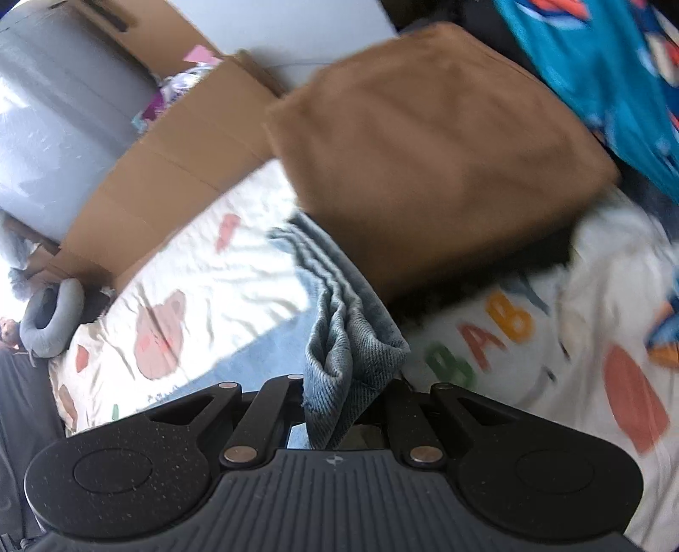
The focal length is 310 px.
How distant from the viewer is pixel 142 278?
2.091 ft

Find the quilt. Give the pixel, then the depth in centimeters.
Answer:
(203, 271), 50.9 centimeters

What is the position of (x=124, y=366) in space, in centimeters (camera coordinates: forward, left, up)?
(54.6, 45.3, -17.4)

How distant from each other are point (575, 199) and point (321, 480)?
281 millimetres

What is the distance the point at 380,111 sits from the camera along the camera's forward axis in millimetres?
261

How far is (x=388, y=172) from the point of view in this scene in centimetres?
25.5

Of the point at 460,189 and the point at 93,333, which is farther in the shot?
the point at 93,333

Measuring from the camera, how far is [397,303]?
283 mm

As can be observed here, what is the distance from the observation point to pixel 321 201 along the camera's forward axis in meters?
0.28

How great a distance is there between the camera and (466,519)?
3.9cm

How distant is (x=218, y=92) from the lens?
388mm

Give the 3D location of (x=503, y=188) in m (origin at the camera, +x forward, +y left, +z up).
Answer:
(0.223, -0.138, 0.080)

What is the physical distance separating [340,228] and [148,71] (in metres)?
0.81

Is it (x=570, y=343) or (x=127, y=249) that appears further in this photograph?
(x=127, y=249)

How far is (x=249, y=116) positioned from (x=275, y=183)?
124 mm

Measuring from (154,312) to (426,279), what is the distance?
532mm

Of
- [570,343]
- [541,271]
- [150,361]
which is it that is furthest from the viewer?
[150,361]

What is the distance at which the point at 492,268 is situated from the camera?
256mm
